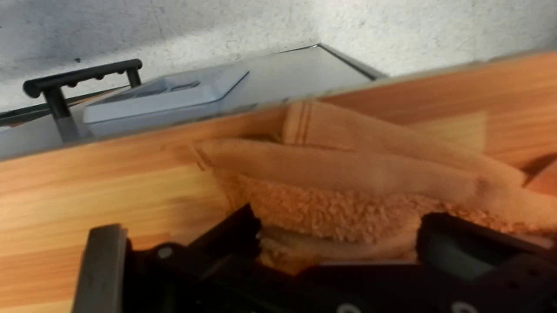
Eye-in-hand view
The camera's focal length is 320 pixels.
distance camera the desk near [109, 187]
14 centimeters.
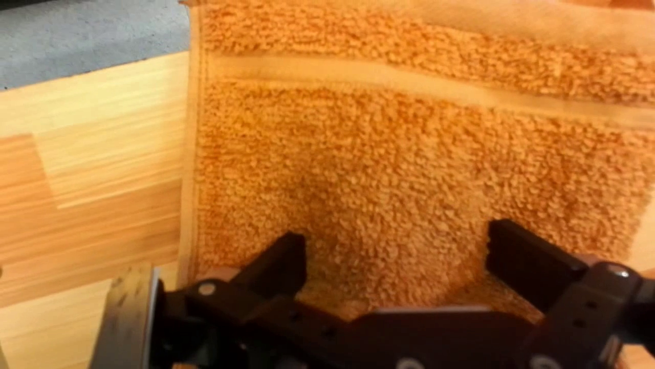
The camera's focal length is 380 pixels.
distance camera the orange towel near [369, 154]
14 centimeters.
